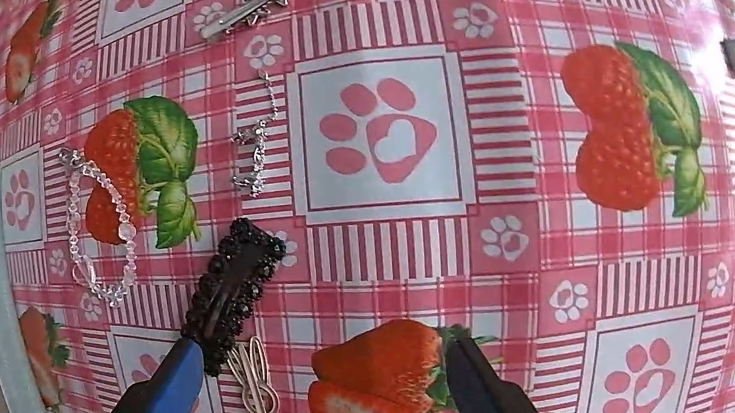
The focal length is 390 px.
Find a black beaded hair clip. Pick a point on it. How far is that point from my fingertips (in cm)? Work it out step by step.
Where the fingertips would meet: at (326, 351), depth ≈ 12.9 cm
Black beaded hair clip: at (244, 260), depth ≈ 16.8 cm
Forward = object depth − fingertip depth = 16.8 − 12.9 = 3.9 cm
Right of the fingertips ≈ -3.6 cm
Down from the fingertips ≈ -3.0 cm
Straight-line distance = √(forward² + right² + down²) = √(3.9² + (-3.6)² + (-3.0)²) = 6.1 cm
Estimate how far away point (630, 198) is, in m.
0.130
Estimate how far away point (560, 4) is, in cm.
12.9
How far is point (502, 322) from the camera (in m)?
0.150
